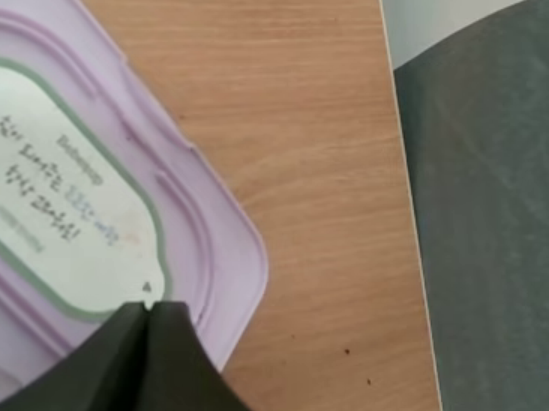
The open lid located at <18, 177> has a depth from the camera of 0.15 m.
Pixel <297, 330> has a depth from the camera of 0.21 m.
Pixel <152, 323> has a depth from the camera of 0.11 m.
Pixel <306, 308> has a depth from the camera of 0.22 m.
